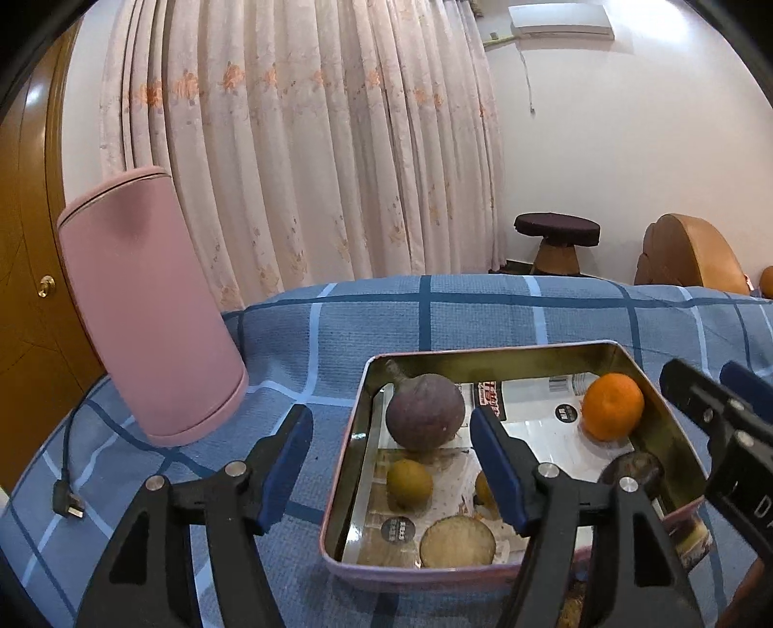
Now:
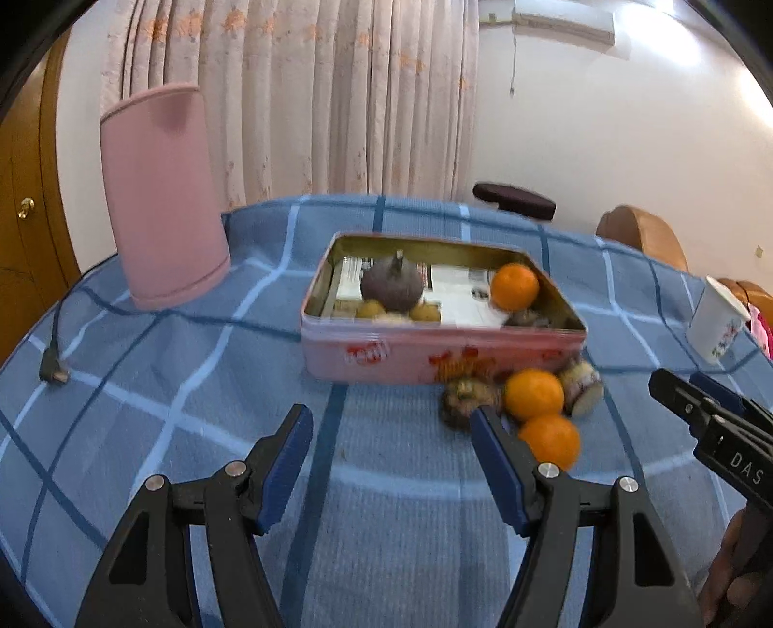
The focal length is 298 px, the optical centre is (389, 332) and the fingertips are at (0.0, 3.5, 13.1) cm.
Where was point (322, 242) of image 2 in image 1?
[355, 354]
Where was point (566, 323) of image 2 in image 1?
[678, 461]
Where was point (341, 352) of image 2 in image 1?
[381, 583]
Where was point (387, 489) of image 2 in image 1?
out of view
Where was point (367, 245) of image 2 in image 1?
[413, 363]
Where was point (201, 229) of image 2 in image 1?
[198, 354]
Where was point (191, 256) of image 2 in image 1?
[191, 389]
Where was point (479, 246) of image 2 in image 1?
[562, 345]
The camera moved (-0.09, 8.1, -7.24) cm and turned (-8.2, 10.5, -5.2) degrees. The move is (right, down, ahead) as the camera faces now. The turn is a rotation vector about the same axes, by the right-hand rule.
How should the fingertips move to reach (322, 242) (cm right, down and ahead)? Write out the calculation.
Match in image 1: (355, 354)
Lens distortion: too large to triangulate
Depth by eye ~ 32.8 cm
Right of the camera ~ -7.7 cm
Down from the camera ~ -10.5 cm
Offset = (right, down, depth) - fingertips = (-7.7, -10.5, 32.8) - (0.0, 3.5, 13.1) = (-7.7, -14.0, 19.7) cm
Would the fingertips close on that exact spot? no
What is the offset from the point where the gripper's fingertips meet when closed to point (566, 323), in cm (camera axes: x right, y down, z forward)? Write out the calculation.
Match in image 1: (678, 461)
Lens distortion: too large to triangulate
Depth by eye ~ 20.4 cm
Right of the camera ~ 14.0 cm
Down from the camera ~ -0.7 cm
Offset = (right, down, depth) - fingertips = (14.0, -0.7, 20.4) - (0.0, 3.5, 13.1) = (14.0, -4.2, 7.3) cm
Would the fingertips close on that exact spot? no
